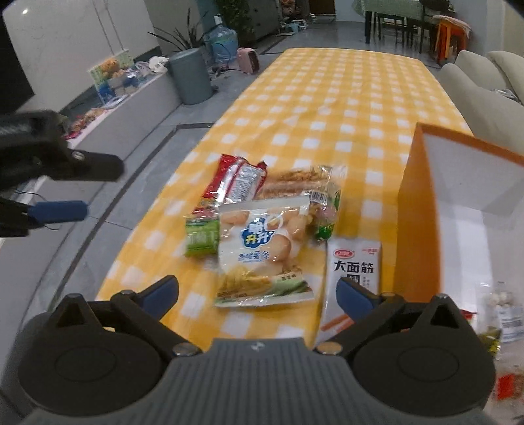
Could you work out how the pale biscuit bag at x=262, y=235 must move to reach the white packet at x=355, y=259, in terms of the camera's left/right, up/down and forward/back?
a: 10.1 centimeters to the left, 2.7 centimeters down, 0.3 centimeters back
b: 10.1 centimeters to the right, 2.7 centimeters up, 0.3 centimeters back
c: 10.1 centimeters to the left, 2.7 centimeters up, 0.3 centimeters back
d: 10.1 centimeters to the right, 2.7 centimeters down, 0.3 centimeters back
d
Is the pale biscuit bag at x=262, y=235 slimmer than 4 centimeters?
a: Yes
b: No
b
